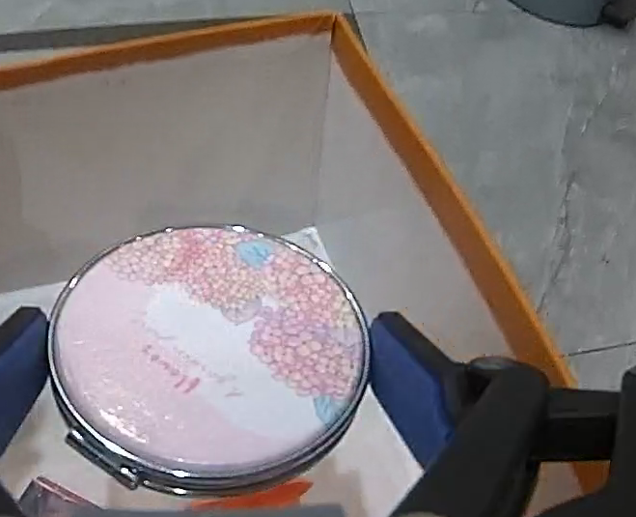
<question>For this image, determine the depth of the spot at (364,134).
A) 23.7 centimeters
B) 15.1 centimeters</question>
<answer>A</answer>
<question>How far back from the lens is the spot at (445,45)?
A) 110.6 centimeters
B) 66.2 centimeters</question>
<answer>A</answer>
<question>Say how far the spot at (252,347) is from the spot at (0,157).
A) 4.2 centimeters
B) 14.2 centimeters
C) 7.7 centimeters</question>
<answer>B</answer>
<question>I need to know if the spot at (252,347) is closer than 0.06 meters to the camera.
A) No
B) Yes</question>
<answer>A</answer>
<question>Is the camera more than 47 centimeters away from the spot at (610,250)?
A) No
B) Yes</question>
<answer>B</answer>
